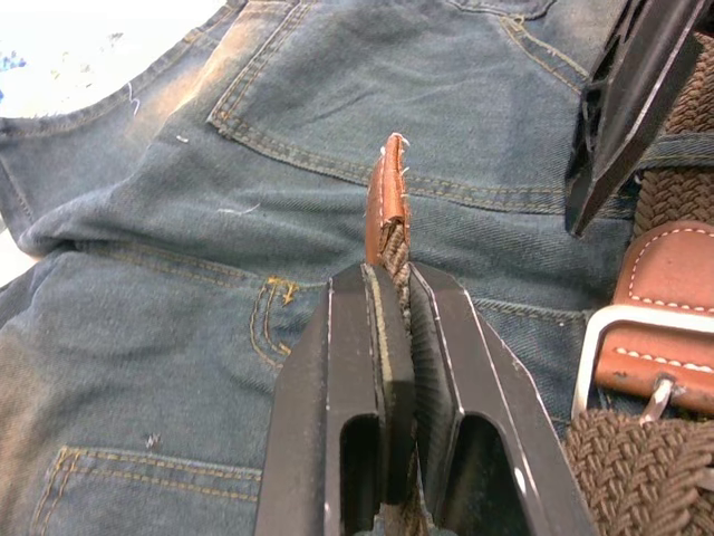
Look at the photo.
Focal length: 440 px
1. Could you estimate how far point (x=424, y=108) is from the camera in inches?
Point (x=424, y=108) sits about 8.3 inches away.
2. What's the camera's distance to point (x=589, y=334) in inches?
It's 5.0 inches away.
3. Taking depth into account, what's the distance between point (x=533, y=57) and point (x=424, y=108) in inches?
2.3 inches
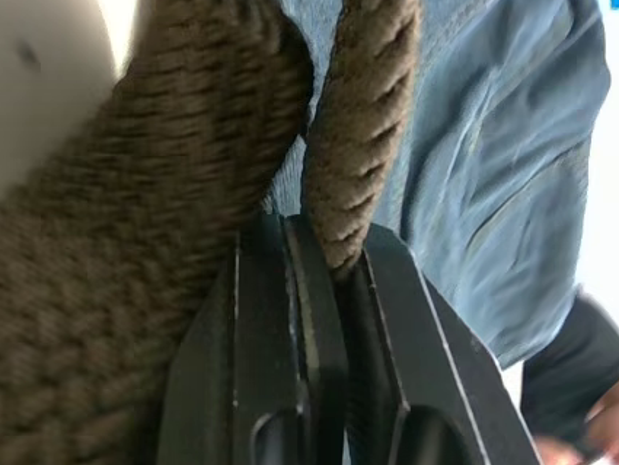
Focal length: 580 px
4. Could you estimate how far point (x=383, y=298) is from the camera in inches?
Point (x=383, y=298) sits about 2.7 inches away.
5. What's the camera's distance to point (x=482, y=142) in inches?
It's 10.3 inches away.
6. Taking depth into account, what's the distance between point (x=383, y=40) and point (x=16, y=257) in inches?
2.2 inches
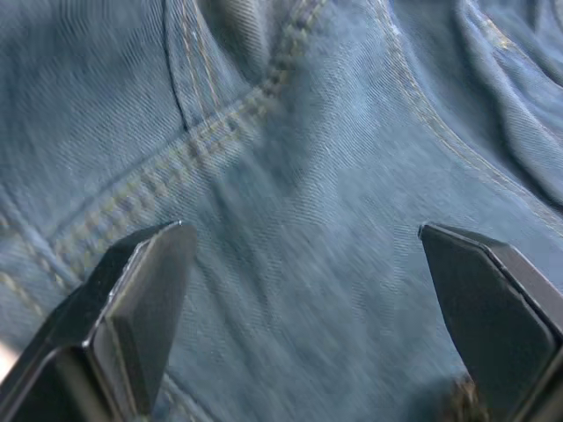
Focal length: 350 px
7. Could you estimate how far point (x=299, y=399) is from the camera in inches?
Point (x=299, y=399) sits about 4.5 inches away.
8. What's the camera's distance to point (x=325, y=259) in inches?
It's 4.9 inches away.
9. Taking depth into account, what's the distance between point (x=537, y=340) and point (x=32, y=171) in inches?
4.8 inches
